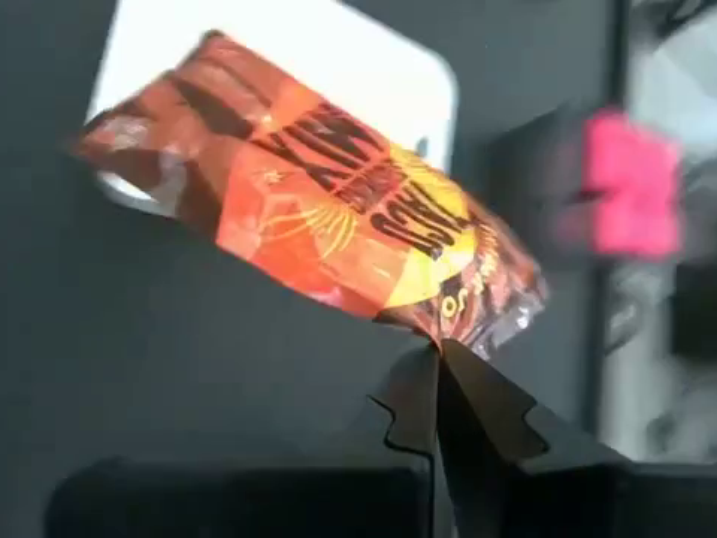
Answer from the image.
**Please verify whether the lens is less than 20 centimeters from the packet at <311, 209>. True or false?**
true

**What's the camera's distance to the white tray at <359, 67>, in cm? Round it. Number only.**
29

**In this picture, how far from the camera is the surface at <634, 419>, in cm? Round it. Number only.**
210

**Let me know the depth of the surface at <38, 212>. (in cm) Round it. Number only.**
27

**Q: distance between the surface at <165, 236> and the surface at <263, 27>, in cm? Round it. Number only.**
14

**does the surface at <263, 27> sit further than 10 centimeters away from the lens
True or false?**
true

